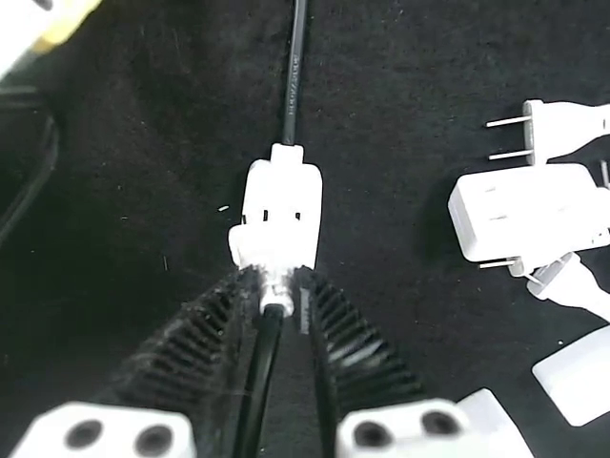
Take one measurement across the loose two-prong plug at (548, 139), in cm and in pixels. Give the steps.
True size ≈ 2.1 cm
Edge pixels: (548, 102), (548, 160)
Apparent size = 160 - 102 = 58 px
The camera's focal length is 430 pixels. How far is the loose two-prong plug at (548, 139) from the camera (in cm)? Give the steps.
Depth = focal length * true size / apparent size = 430 * 2.1 / 58 = 15.6 cm
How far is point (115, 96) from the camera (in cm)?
15.9
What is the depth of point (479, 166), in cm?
17.3
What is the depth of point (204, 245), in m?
0.184
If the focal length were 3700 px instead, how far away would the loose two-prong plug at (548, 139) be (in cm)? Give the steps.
Depth = focal length * true size / apparent size = 3700 * 2.1 / 58 = 134.0 cm
